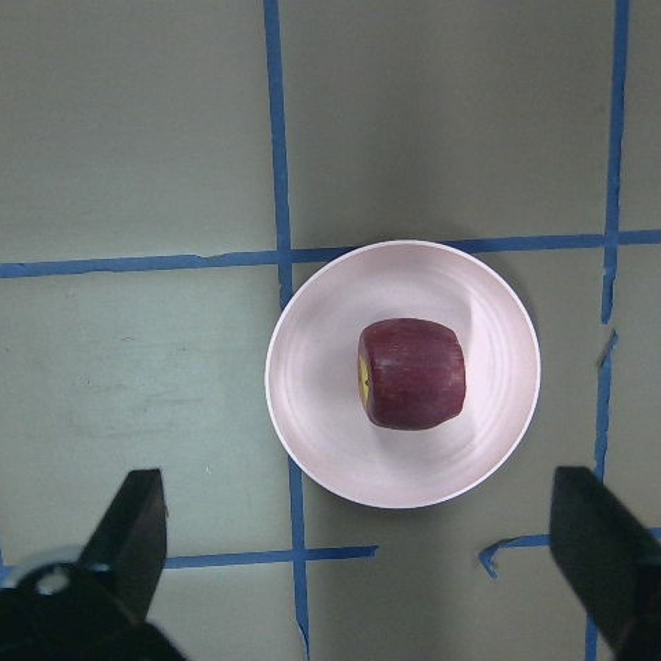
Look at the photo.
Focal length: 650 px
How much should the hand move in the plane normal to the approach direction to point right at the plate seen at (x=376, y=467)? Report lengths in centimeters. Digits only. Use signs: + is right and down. [3.2, 13.4]
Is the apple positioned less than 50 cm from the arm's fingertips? yes
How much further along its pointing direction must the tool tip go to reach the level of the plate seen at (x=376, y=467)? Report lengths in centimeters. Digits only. 31.1
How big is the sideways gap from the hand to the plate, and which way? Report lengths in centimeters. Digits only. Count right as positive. 3.2
